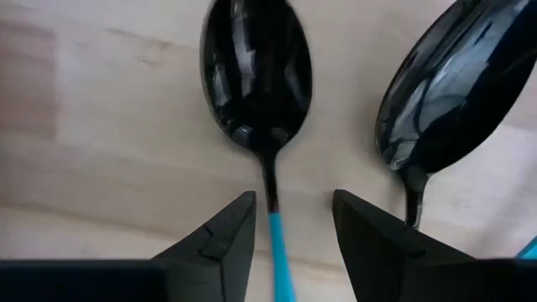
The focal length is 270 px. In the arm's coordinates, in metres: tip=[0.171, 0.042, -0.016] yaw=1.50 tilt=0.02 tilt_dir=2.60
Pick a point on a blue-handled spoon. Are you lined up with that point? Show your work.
Blue-handled spoon: at (258, 84)
Where the gripper would land: (295, 197)
Error right in the image ≈ -0.014 m
Error up in the image ≈ 0.047 m
Image right, in the arm's axes = (cos(yaw), sin(yaw)) = (cos(1.50), sin(1.50)) = (0.071, 0.997)
Image up, in the arm's axes = (-sin(yaw), cos(yaw)) = (-0.997, 0.071)
Move = error right · image right + error up · image up = -0.014 · (0.071, 0.997) + 0.047 · (-0.997, 0.071) = (-0.048, -0.011) m
Goal = tip + move = (0.171, 0.042) + (-0.048, -0.011) = (0.123, 0.031) m
Length of the move = √((-0.048)² + (-0.011)²) = 0.049 m
Lined up (within 0.02 m)? 0.049 ≥ 0.02, so no
